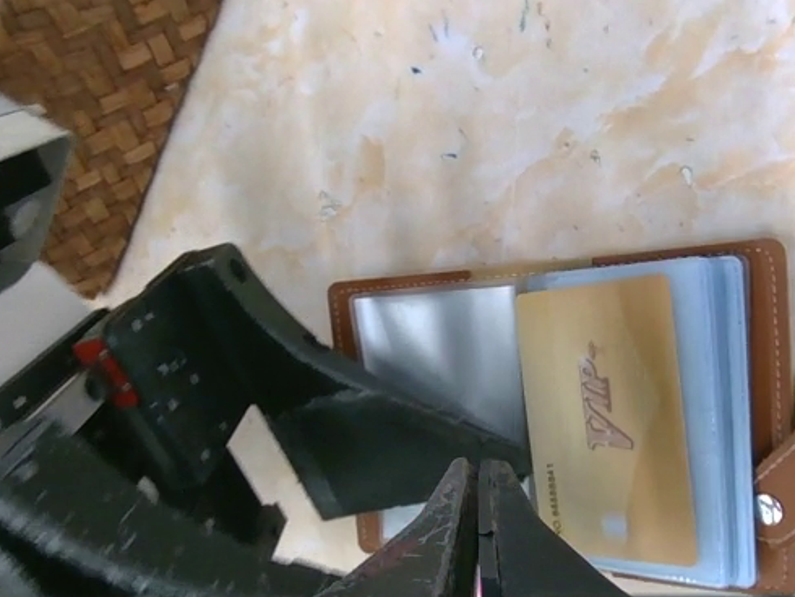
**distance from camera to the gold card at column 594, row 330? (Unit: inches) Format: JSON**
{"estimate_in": 8.3}

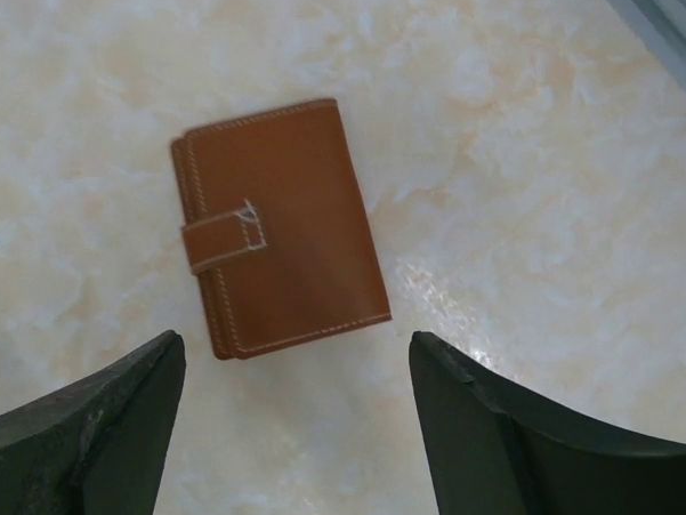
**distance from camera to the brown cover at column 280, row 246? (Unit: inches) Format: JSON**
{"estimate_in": 8.3}

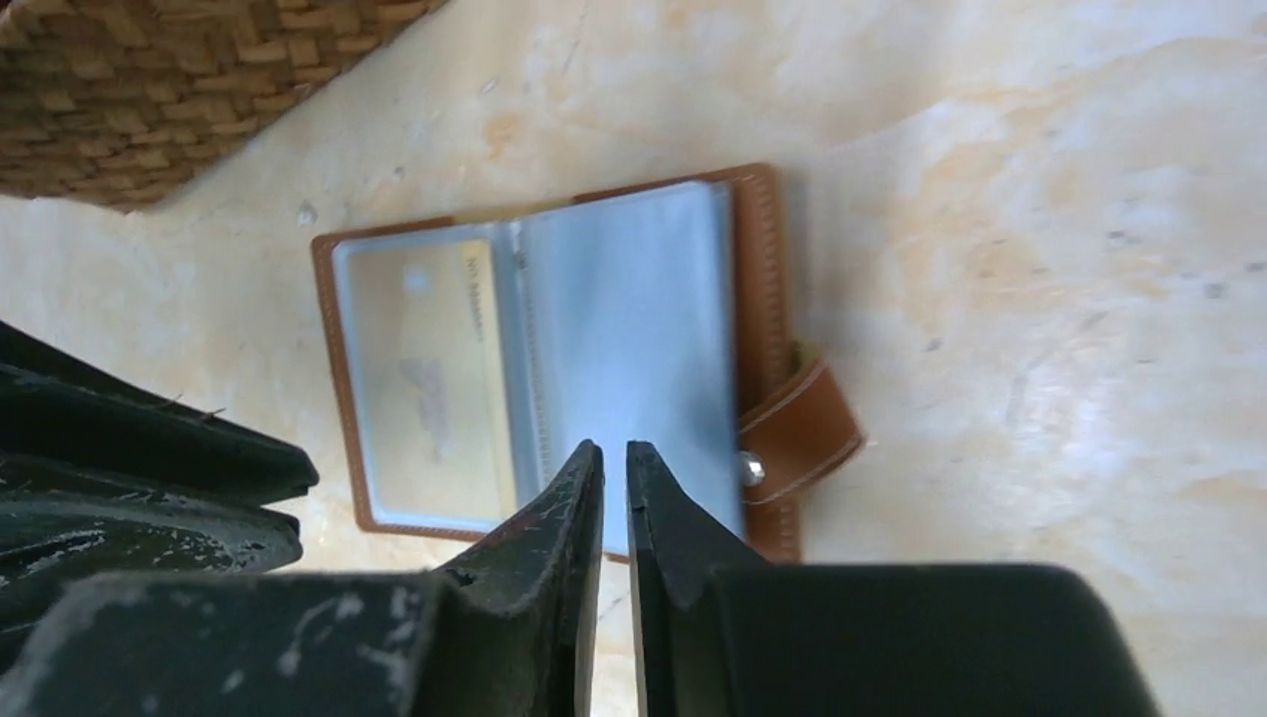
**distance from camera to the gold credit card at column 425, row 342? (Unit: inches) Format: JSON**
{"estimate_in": 8.0}

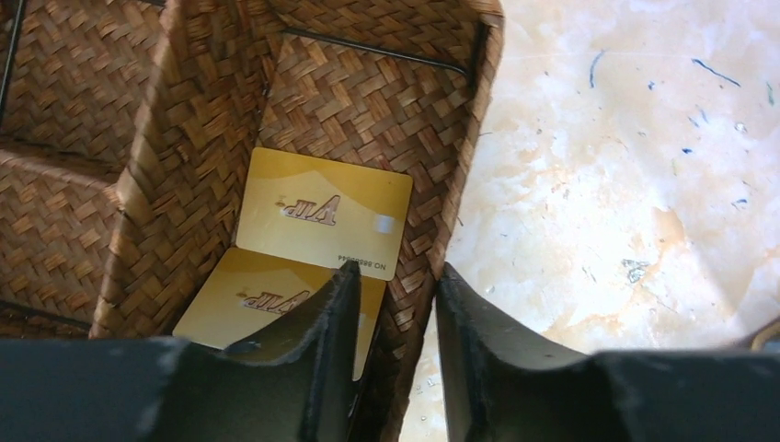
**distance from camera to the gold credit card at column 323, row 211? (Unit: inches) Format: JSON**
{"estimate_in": 8.1}

